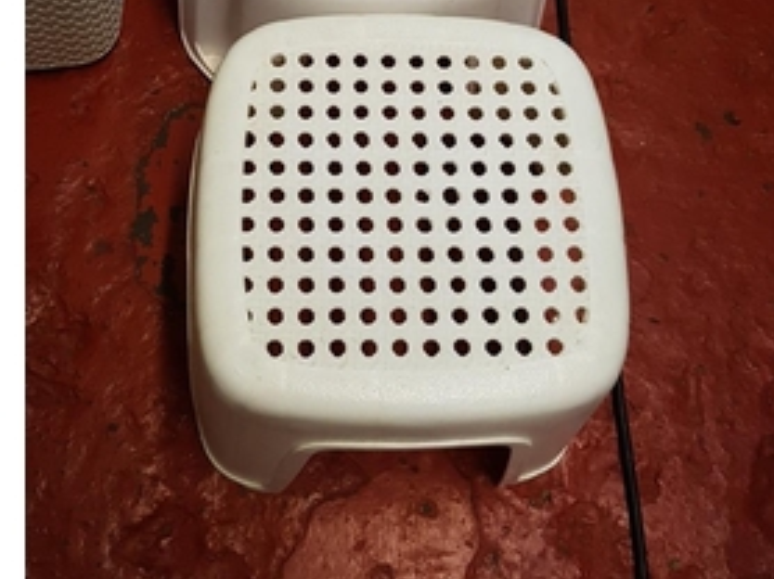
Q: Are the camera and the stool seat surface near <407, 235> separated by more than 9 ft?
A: No.
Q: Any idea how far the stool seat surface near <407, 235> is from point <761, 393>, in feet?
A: 1.2 ft.
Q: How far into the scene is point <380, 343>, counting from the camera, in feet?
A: 3.9 ft.
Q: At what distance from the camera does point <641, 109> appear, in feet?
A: 5.1 ft.
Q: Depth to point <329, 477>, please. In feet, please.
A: 4.6 ft.
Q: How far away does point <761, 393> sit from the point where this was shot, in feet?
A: 4.8 ft.
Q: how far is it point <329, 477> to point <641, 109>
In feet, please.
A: 1.2 ft.
